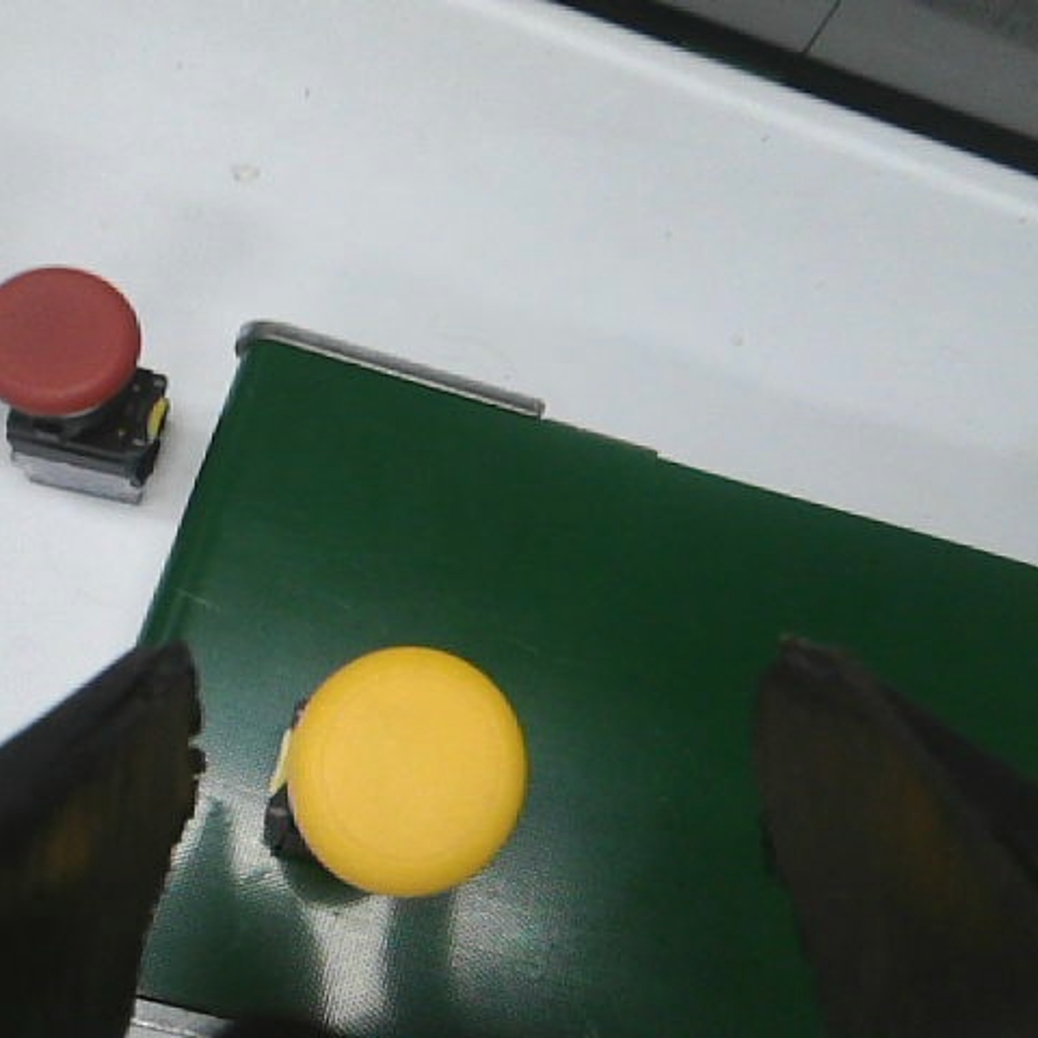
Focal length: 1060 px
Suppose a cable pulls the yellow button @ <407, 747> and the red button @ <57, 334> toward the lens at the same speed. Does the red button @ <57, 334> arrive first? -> no
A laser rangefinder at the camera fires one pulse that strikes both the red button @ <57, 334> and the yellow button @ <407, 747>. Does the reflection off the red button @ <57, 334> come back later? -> yes
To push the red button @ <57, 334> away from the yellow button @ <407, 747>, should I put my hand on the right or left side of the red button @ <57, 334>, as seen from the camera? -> right
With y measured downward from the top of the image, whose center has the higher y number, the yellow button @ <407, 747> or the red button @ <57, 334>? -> the yellow button
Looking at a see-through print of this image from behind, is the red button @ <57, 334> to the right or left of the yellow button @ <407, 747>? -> right
